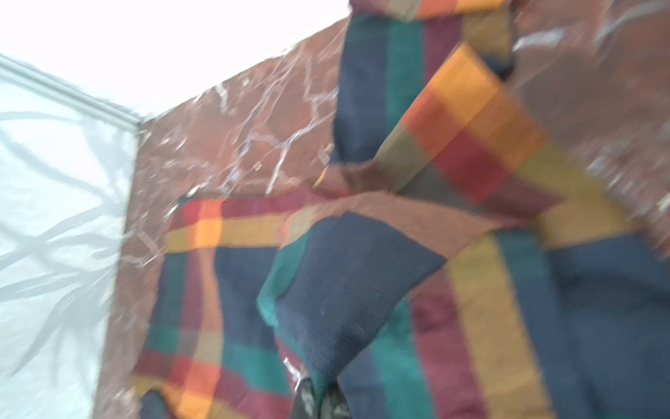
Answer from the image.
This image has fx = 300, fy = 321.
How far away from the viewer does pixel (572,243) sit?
20.2 centimeters.

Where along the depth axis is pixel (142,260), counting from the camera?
53.0 centimeters.

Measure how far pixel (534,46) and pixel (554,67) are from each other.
2.4 centimeters.

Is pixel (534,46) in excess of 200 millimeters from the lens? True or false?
True.

